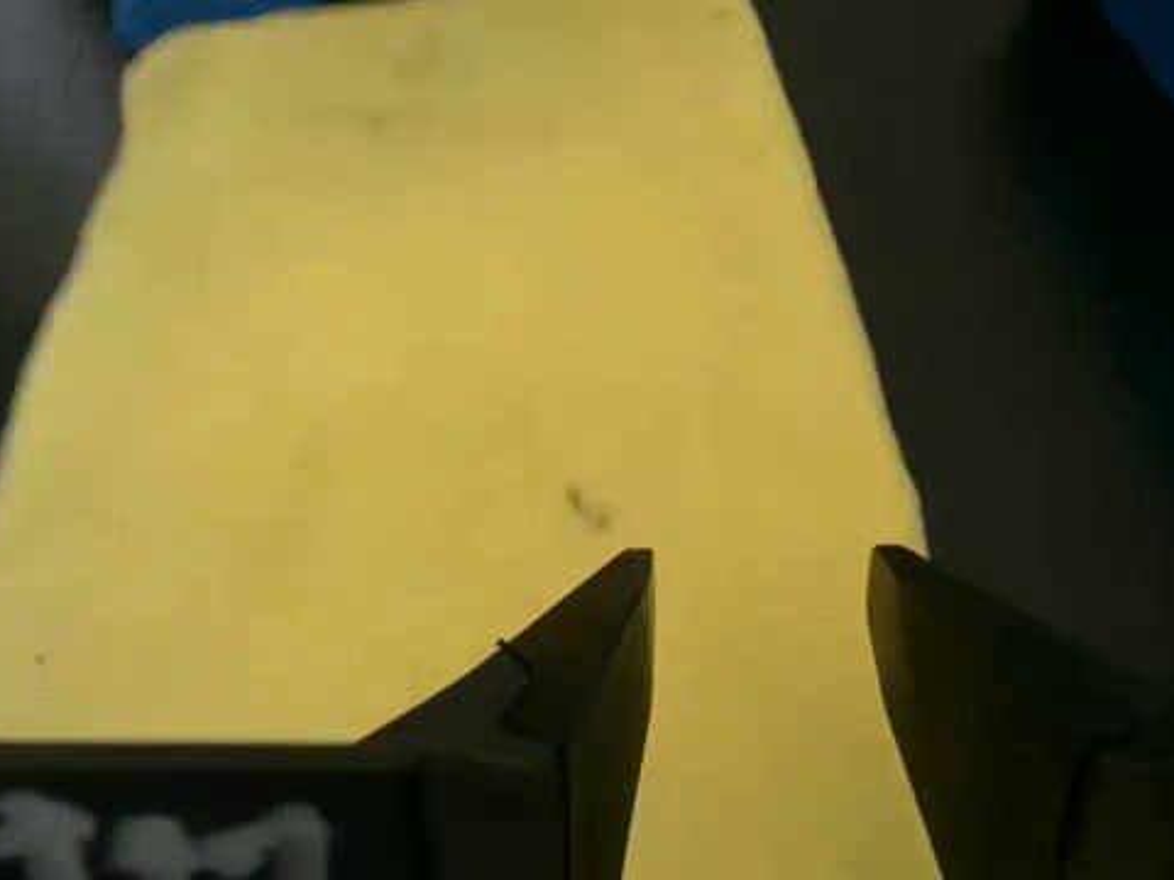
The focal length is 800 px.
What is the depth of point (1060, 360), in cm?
18.4
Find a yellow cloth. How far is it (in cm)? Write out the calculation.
Location: (448, 355)
Opposite edges: (8, 440), (891, 440)
Apparent span = 891 - 8 = 883 px
Real span: about 21.8 cm
Depth = focal length * real span / apparent span = 800 * 21.8 / 883 = 19.8 cm
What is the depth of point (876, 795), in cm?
14.1
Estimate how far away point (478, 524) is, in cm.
17.5
